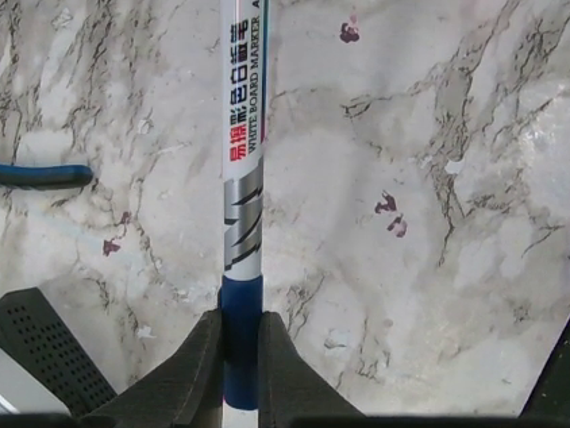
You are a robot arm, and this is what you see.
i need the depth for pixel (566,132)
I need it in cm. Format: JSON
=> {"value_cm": 23.4}
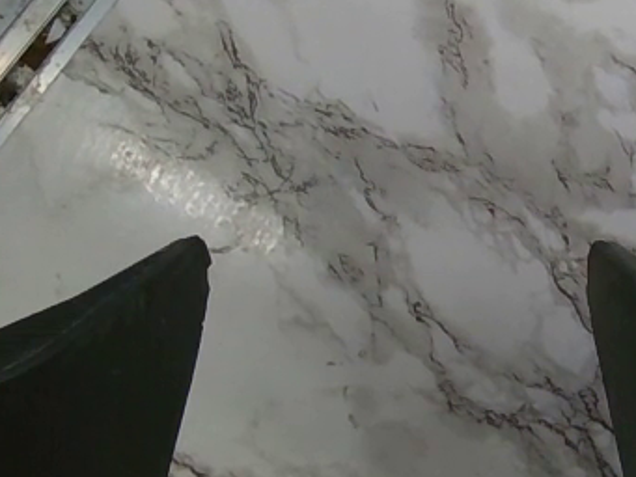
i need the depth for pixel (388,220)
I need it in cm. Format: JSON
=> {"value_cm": 32.2}
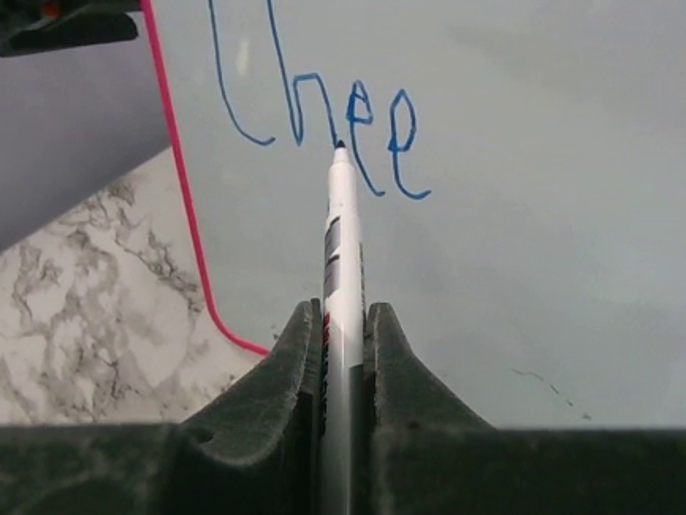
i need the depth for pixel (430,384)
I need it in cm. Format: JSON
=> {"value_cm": 9.5}
